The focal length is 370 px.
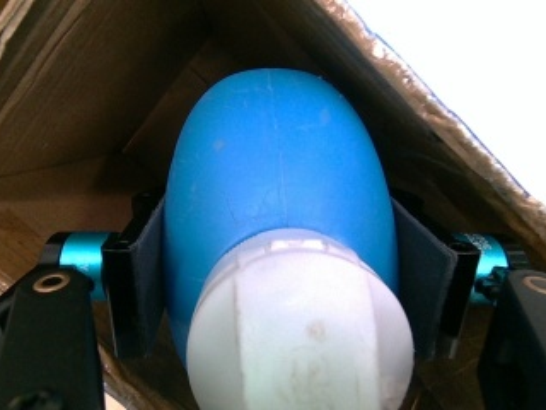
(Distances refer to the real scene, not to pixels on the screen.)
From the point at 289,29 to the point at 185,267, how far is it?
0.229 feet

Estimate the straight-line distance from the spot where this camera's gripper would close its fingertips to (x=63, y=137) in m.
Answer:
0.090

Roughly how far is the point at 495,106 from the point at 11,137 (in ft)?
0.844

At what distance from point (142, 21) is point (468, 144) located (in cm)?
11.2

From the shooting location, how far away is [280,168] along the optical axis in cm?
7.9

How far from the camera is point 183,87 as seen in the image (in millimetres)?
229

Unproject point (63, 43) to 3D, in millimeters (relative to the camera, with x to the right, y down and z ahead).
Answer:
(-55, -43, 93)

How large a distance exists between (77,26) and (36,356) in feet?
0.274

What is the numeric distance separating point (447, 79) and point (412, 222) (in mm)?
185

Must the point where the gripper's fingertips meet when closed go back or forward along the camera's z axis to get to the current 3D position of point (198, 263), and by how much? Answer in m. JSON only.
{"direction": "back", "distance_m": 0.035}

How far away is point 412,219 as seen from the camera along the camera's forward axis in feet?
0.289

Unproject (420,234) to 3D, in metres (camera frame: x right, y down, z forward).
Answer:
(0.032, 0.007, 0.085)

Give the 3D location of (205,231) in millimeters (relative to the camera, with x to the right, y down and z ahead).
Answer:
(-14, 6, 78)

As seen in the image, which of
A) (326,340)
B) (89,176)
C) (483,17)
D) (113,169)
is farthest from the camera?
(483,17)

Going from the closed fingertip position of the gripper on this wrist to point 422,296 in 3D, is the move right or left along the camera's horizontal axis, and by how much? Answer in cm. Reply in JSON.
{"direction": "right", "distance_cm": 3.3}

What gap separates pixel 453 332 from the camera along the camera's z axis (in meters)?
0.080

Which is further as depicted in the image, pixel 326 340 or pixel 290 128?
pixel 290 128

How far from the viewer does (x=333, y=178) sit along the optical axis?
81 millimetres

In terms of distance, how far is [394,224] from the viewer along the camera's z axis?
9.3cm

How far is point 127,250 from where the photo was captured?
2.86 inches

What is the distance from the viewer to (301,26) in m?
0.092

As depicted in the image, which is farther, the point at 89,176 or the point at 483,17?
the point at 483,17

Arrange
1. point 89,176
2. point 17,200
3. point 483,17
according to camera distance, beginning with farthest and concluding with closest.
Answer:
point 483,17, point 89,176, point 17,200

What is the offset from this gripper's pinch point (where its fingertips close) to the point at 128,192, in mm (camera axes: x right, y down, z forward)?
(-75, -14, 73)

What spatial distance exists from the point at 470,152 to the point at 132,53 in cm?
12.4

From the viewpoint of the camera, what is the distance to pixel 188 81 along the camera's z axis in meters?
0.228

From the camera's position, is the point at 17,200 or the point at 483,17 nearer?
the point at 17,200
